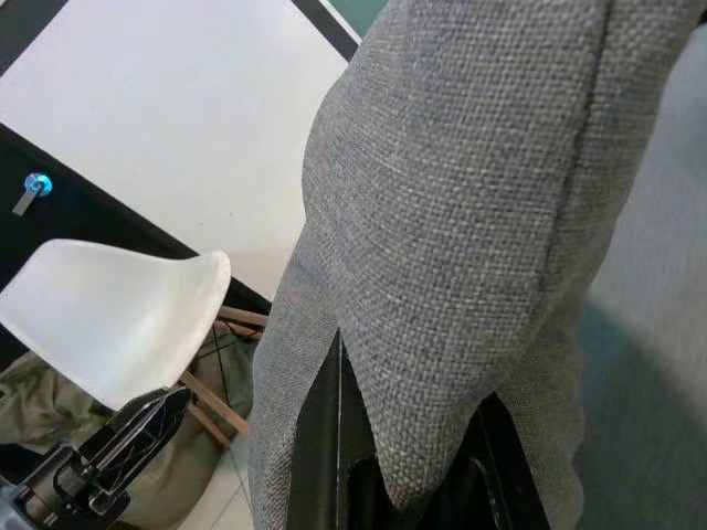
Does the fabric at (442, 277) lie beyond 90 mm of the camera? nope
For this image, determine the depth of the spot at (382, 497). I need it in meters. Somewhere near 0.062 m.
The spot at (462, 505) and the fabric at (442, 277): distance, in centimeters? About 3.2 cm, straight-line.
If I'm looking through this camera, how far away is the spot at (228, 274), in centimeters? Its depth is about 103.6 cm.
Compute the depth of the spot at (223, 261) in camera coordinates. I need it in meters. 1.046 m or so.
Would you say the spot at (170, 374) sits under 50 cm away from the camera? nope
